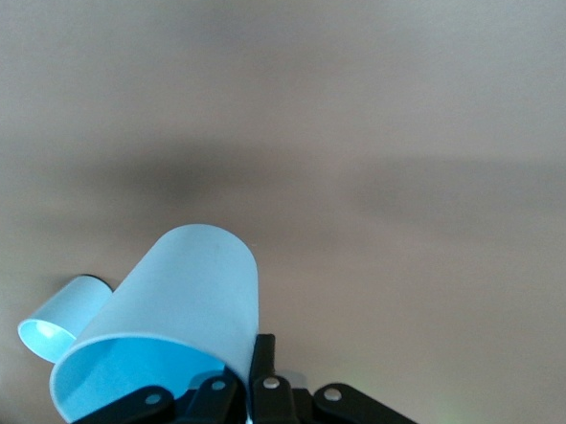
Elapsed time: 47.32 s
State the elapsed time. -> The elapsed time is 47.32 s.
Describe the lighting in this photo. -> dim and uneven, with soft shadows
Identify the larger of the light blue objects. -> It looks like a plain cup lying on its side.
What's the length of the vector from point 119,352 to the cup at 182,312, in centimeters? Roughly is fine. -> Roughly 6 cm.
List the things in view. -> two light blue cups, black gripper fingers, plain greyish surface
